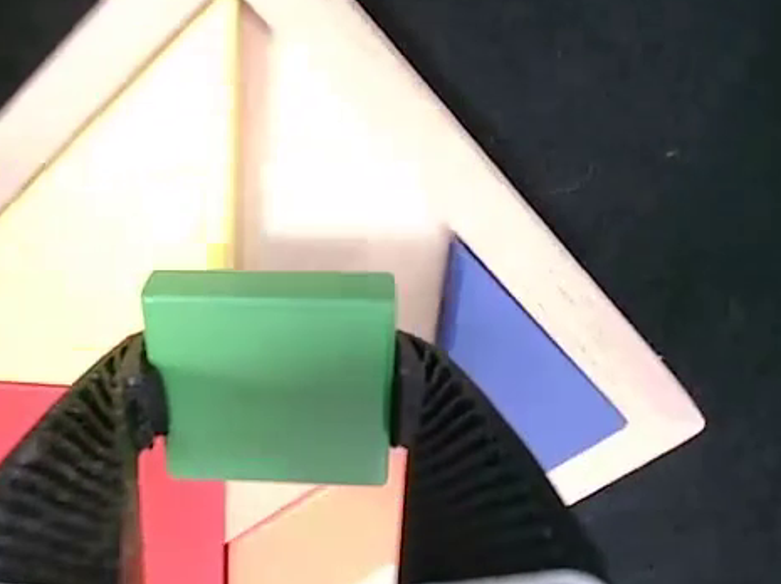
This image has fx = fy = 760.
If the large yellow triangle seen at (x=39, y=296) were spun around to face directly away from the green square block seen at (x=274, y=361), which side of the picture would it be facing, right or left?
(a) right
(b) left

(b)

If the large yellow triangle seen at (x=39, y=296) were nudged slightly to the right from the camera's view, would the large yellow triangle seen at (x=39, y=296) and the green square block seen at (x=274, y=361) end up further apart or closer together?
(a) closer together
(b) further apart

(a)

